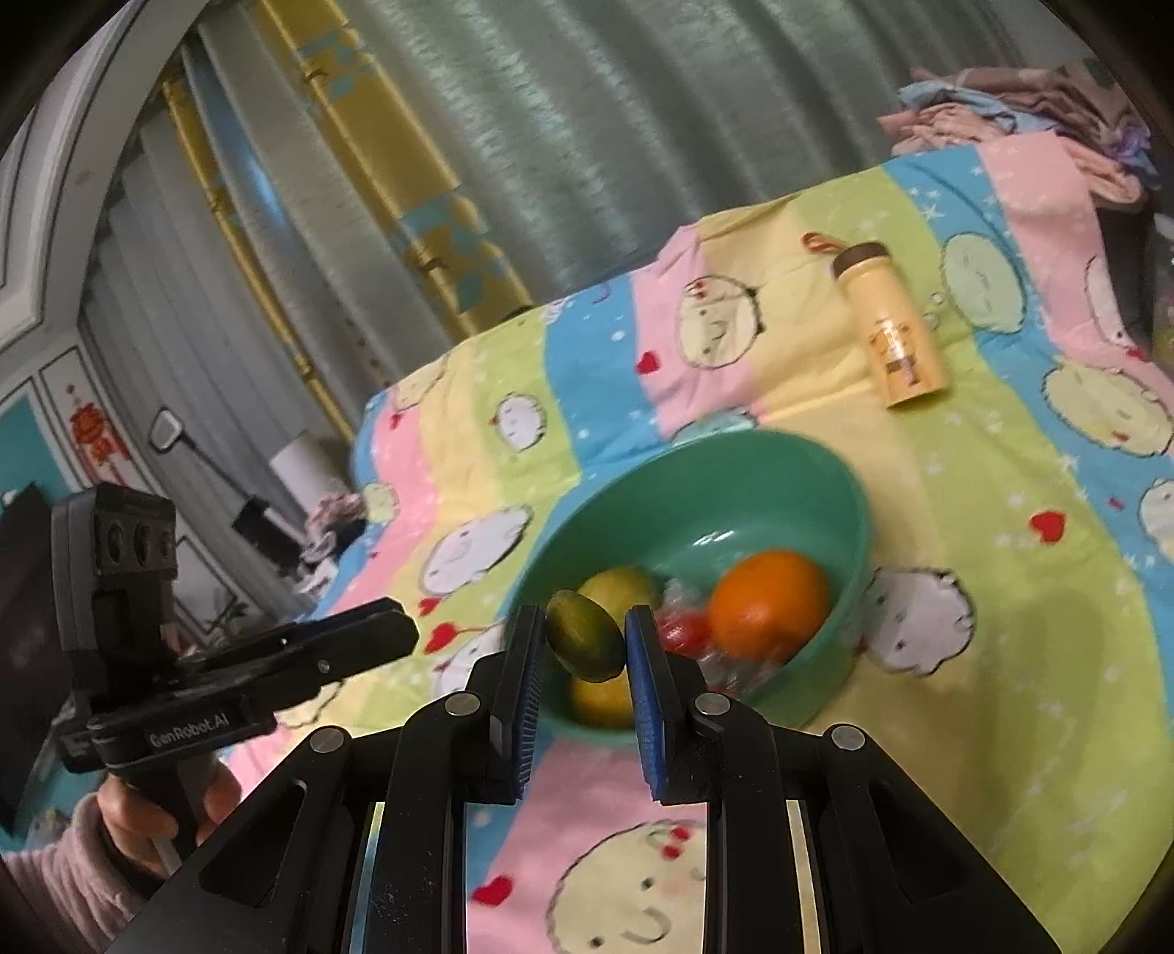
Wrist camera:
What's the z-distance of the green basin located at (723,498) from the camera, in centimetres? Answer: I'd estimate 29.9 centimetres.
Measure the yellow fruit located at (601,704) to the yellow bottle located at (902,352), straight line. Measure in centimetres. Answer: Roughly 33.6 centimetres in a straight line.
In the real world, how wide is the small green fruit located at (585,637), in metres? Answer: Probably around 0.018 metres.
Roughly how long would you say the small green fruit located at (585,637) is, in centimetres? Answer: I'd say 2.8 centimetres.
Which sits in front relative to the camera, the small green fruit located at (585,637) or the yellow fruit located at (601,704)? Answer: The small green fruit is closer.
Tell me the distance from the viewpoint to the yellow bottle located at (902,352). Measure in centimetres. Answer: Approximately 27.9 centimetres.
